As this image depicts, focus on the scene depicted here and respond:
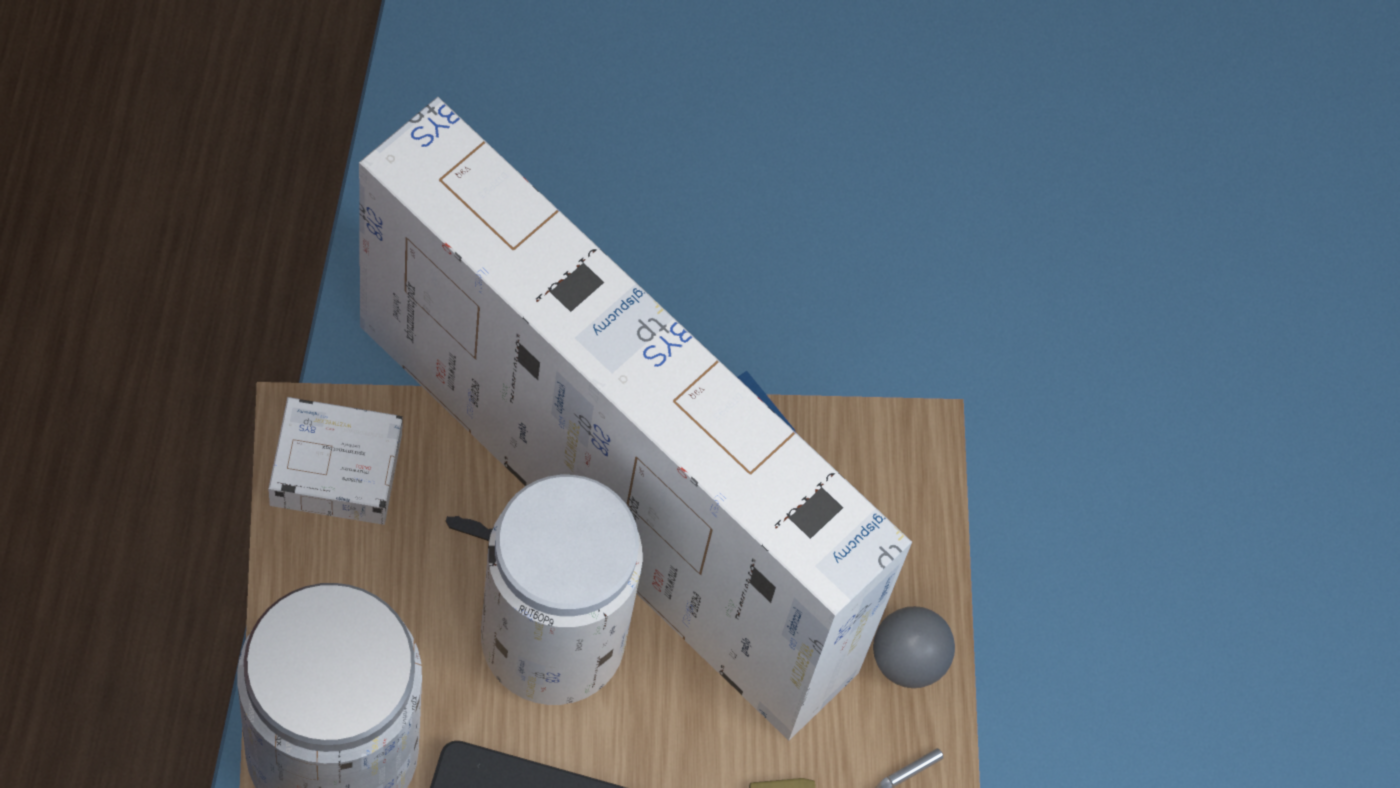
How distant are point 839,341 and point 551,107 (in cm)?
21.1

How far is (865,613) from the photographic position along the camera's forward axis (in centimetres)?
172.1

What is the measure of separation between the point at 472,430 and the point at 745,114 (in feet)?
0.818

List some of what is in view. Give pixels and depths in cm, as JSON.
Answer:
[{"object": "box", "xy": [621, 415], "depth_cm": 168.7}]

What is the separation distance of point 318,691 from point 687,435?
0.701 ft

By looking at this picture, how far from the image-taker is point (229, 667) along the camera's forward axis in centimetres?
252.4

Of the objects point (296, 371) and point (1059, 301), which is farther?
point (296, 371)

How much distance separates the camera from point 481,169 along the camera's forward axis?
1.726 metres

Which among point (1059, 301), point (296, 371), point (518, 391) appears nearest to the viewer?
point (518, 391)

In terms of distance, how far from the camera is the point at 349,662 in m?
1.682

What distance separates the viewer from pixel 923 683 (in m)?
1.829

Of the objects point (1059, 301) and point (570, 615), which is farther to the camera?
point (1059, 301)

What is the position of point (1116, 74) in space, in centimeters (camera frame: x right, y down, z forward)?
(23.8, -18.2, 200.8)

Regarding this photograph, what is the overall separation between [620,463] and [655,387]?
0.063 m

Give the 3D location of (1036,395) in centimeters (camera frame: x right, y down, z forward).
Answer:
(18.4, 0.1, 192.6)

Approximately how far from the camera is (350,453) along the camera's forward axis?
72.79 inches

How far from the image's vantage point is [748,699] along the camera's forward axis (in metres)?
1.839

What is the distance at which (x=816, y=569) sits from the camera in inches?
65.35
